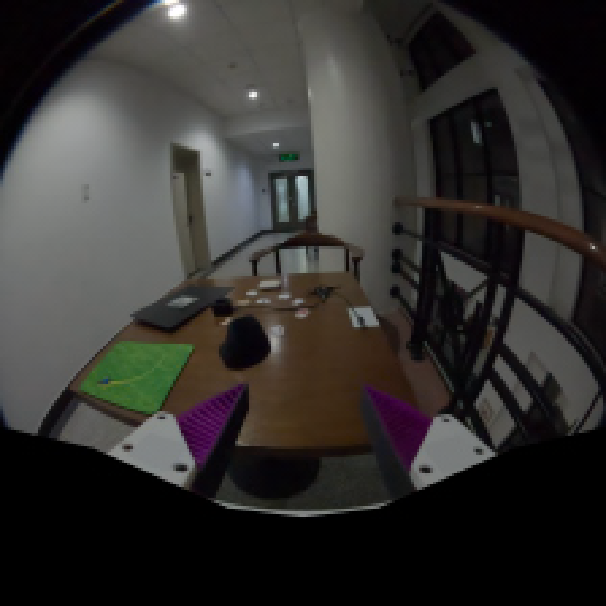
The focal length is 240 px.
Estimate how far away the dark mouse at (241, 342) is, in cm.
45.6
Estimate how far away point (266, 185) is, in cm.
647.3
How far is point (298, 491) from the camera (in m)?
0.713
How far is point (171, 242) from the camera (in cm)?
263.3
